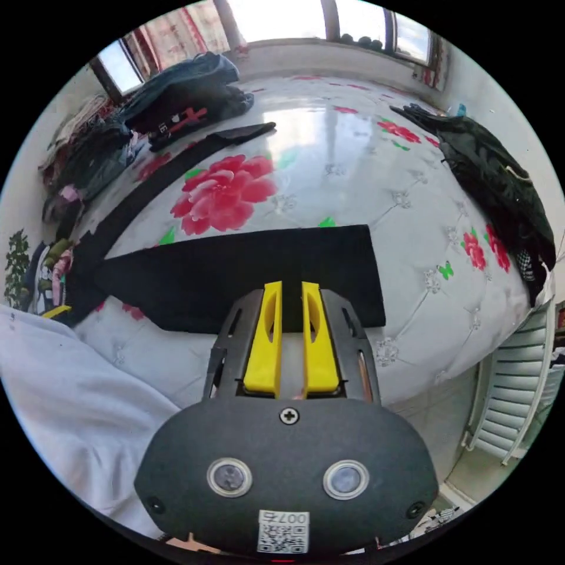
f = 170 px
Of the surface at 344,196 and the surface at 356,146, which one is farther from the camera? the surface at 356,146
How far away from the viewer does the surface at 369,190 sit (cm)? 24.8cm
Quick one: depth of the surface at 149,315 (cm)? 22.7cm
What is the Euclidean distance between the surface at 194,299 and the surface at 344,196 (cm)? 29.3cm
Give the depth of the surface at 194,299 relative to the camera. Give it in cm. 22.4cm
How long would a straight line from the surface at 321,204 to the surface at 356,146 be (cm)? 23.9cm
